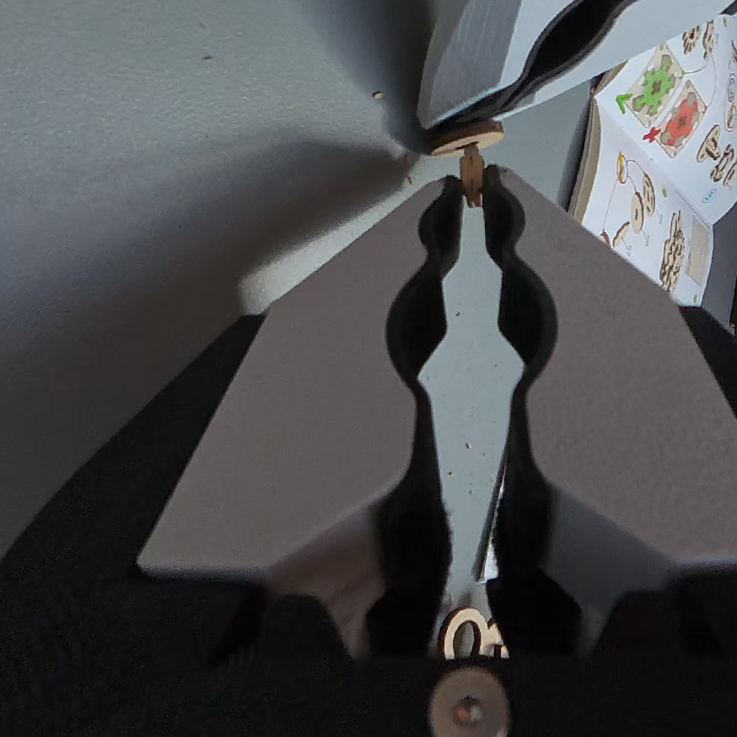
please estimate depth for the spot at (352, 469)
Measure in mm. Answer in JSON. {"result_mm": 78}
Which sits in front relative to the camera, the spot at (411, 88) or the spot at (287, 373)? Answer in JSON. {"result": "spot at (287, 373)"}
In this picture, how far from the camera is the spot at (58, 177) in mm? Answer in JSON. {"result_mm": 103}
